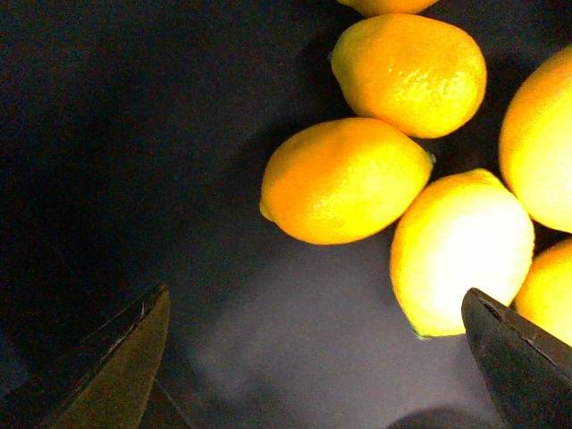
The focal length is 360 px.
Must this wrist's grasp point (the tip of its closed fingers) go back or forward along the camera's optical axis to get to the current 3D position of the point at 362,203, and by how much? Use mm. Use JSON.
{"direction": "forward", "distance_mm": 63}

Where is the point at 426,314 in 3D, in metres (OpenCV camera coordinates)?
(0.065, 0.044, 0.163)

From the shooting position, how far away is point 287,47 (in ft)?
0.73

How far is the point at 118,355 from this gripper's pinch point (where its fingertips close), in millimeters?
51

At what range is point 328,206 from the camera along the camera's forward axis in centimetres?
16.6

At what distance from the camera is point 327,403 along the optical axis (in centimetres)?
22.7

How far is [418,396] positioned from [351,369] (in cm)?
4.3

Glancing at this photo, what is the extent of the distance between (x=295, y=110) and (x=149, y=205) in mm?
118

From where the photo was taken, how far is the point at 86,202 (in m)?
0.26

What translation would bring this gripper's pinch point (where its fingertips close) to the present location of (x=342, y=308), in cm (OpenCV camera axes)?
(2.7, 3.4, 12.1)

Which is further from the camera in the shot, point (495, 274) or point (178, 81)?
point (178, 81)

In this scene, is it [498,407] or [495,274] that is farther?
[495,274]

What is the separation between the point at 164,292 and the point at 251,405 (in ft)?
0.58

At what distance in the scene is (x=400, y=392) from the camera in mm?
217

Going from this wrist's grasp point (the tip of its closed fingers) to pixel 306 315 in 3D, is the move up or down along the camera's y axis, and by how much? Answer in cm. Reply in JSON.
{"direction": "down", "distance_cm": 3.9}

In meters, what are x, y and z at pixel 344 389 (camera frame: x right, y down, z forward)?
(0.037, 0.108, 0.224)

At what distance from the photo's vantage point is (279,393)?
0.23 meters

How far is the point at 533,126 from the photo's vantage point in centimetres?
15.5

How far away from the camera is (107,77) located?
251 mm

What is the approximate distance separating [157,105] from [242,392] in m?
0.20

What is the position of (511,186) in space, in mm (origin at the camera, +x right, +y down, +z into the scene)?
(106, -15, 166)

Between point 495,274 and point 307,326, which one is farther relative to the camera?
point 307,326

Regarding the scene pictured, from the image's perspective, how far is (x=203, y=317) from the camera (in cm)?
24.1

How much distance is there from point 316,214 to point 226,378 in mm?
143

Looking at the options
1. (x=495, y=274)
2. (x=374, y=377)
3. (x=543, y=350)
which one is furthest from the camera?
(x=374, y=377)

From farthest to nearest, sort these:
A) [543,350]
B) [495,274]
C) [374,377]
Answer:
[374,377]
[495,274]
[543,350]

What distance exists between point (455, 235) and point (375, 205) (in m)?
0.04
